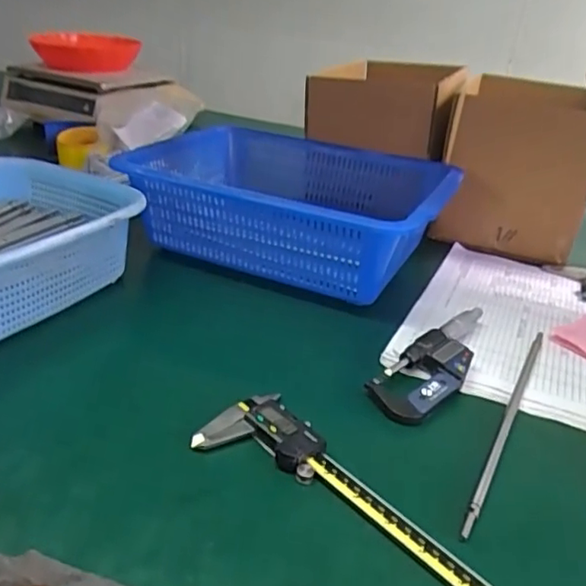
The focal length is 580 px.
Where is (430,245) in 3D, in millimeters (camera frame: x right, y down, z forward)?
(178, -62, 756)

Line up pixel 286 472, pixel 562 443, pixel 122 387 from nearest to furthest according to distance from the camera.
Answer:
pixel 286 472 → pixel 562 443 → pixel 122 387

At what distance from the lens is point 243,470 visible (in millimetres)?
399

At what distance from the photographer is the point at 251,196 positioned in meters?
0.56

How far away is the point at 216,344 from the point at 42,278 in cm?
16.8

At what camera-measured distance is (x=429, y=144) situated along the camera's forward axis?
0.79 metres

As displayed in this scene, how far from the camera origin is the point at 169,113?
2.791 feet

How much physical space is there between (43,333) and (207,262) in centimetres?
19.2

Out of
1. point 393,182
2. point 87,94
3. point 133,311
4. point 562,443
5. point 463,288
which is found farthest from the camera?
point 87,94

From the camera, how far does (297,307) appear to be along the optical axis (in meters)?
0.60

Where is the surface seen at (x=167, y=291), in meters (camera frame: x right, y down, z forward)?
(-0.133, -0.002, 0.620)

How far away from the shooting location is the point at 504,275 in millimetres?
689

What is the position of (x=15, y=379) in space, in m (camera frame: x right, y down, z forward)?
(-0.217, 0.067, 0.456)

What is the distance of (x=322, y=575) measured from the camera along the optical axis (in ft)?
1.10

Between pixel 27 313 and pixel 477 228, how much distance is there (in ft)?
1.74

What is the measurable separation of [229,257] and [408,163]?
260mm

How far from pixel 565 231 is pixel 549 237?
2.0cm

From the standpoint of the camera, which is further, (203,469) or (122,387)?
(122,387)

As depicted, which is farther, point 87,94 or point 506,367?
point 87,94

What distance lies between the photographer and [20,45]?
1.54m

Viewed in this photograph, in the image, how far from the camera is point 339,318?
1.925ft

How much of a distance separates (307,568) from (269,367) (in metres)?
0.22

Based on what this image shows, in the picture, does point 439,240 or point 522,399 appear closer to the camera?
point 522,399
